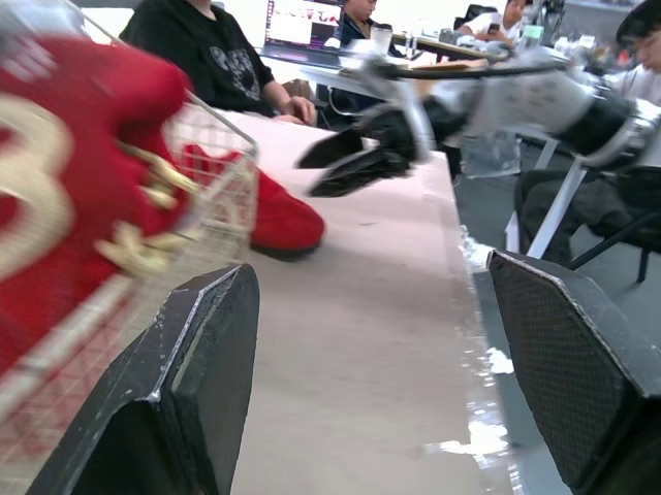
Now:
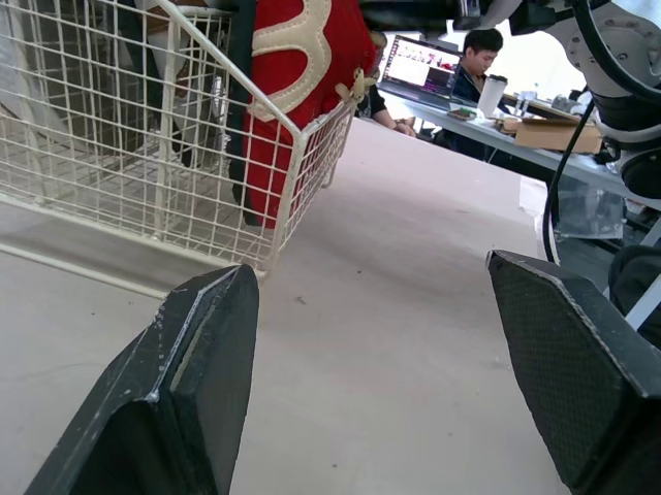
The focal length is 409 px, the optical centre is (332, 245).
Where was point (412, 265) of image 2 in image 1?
[322, 339]
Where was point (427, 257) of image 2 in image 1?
[336, 319]
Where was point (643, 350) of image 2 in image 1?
on the gripper
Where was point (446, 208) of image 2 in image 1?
[350, 231]
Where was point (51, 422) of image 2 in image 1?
out of view
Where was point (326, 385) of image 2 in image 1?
out of view
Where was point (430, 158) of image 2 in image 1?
hidden
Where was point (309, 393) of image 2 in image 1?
out of view
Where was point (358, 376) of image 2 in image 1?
out of view
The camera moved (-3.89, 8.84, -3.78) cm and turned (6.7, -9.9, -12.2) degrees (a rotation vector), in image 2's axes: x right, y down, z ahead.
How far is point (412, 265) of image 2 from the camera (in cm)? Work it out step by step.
Match in image 1: (322, 339)
Lens distortion: small
Without the rotation = (322, 339) rotated by (-6.7, 9.9, 12.2) degrees = (368, 395)
Parallax in y = 395 - 265 = 130 px
Pixels from centre = 395 - 245 = 150 px
Depth = (focal length × move down - pixels from centre × move ahead) / parallax = (409 × 8.84 - 150 × (-3.78)) / 130 = (3615.56 - (-567)) / 130 = 4182.56 / 130 = 32.2 cm
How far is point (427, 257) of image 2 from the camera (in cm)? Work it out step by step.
Match in image 1: (336, 319)
Lens distortion: small
Without the rotation = (336, 319) rotated by (-6.7, 9.9, 12.2) degrees = (386, 378)
Parallax in y = 378 - 257 = 121 px
Pixels from centre = 378 - 245 = 133 px
Depth = (focal length × move down - pixels from centre × move ahead) / parallax = (409 × 8.84 - 133 × (-3.78)) / 121 = (3615.56 - (-502.74)) / 121 = 4118.3 / 121 = 34.0 cm
